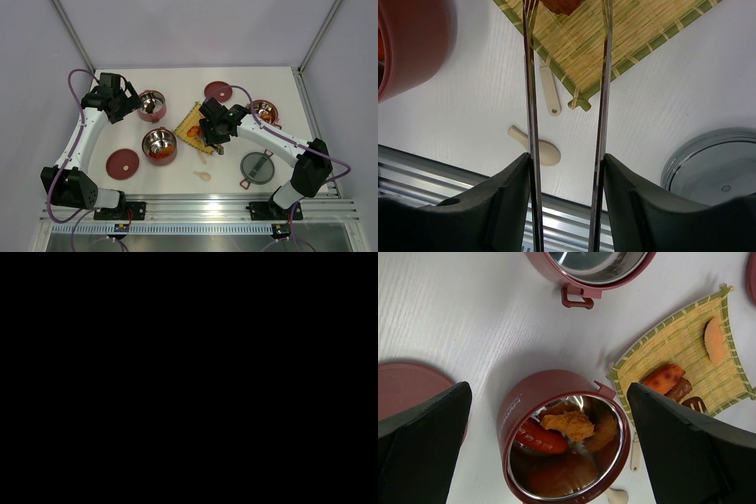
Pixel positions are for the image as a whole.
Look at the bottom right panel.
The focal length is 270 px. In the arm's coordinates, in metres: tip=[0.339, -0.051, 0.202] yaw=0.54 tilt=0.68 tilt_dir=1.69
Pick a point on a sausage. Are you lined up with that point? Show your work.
Sausage: at (540, 439)
Going straight down, the gripper lands at: (501, 331)
Offset right in the picture ≈ 0.041 m
Offset up in the picture ≈ -0.136 m
Picture right, in the arm's axes = (cos(yaw), sin(yaw)) = (cos(0.54), sin(0.54)) = (0.858, 0.514)
Picture up, in the arm's axes = (-sin(yaw), cos(yaw)) = (-0.514, 0.858)
Move = offset right × picture right + offset up × picture up = 0.041 × (0.858, 0.514) + (-0.136) × (-0.514, 0.858) = (0.105, -0.096) m
Target = tip + move = (0.339, -0.051) + (0.105, -0.096) = (0.444, -0.147) m
Distance to move = √(0.105² + (-0.096)²) = 0.142 m
Lined up (within 0.02 m)? 0.142 ≥ 0.02, so no
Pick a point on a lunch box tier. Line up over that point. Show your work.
Lunch box tier: at (540, 394)
Going straight down, the gripper lands at: (501, 331)
Offset right in the picture ≈ 0.027 m
Offset up in the picture ≈ -0.054 m
Picture right, in the arm's axes = (cos(yaw), sin(yaw)) = (cos(0.54), sin(0.54)) = (0.858, 0.514)
Picture up, in the arm's axes = (-sin(yaw), cos(yaw)) = (-0.514, 0.858)
Move = offset right × picture right + offset up × picture up = 0.027 × (0.858, 0.514) + (-0.054) × (-0.514, 0.858) = (0.051, -0.032) m
Target = tip + move = (0.339, -0.051) + (0.051, -0.032) = (0.390, -0.083) m
Distance to move = √(0.051² + (-0.032)²) = 0.060 m
Lined up to begin with (within 0.02 m)? 0.060 ≥ 0.02, so no
